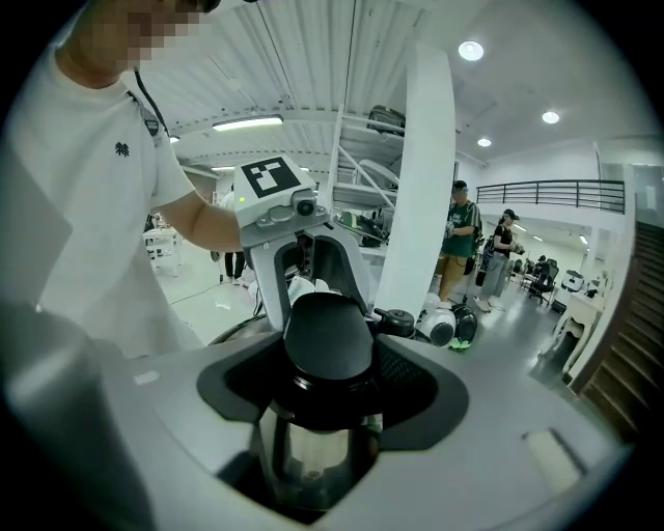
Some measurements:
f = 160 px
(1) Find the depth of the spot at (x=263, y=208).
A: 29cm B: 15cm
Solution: B: 15cm
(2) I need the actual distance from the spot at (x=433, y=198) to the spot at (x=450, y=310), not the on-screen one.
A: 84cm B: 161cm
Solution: A: 84cm
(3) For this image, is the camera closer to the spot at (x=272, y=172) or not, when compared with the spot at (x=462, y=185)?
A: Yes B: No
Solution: A: Yes
